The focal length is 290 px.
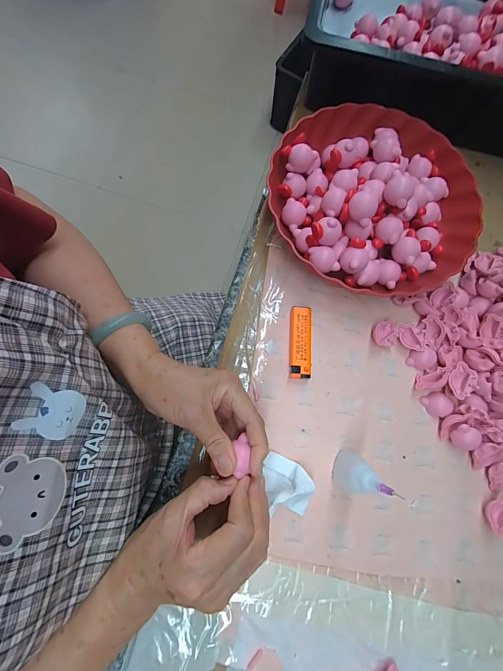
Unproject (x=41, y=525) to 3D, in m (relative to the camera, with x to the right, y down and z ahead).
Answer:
(-0.131, 0.119, 0.184)

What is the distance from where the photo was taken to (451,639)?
278 mm

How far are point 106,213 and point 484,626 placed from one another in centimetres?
158.3

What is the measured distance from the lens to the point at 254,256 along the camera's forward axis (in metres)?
0.360

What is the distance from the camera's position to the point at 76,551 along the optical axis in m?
0.207

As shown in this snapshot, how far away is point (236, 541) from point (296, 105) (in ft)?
1.767

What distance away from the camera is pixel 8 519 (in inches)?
6.73

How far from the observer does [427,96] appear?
0.378 m

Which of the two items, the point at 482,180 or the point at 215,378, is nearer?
the point at 215,378

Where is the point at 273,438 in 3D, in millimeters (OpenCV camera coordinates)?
(23, 107, 307)

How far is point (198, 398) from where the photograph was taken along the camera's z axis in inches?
9.65

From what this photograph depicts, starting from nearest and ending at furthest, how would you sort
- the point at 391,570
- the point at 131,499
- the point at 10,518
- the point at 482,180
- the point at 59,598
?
1. the point at 10,518
2. the point at 59,598
3. the point at 131,499
4. the point at 391,570
5. the point at 482,180

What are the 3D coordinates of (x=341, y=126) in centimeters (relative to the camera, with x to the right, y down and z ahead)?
(11.7, -27.1, 38.1)

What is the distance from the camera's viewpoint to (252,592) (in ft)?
0.888

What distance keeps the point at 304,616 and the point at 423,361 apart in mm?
281

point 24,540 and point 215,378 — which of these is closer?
point 24,540

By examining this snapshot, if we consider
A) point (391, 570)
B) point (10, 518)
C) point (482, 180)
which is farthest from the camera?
point (482, 180)

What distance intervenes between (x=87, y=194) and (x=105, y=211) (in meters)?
0.091

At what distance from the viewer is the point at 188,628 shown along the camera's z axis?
0.264m

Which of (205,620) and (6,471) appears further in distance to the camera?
(205,620)

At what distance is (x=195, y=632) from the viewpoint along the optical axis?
263mm

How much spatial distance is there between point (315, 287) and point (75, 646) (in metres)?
0.372

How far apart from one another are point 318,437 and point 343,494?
0.060 meters
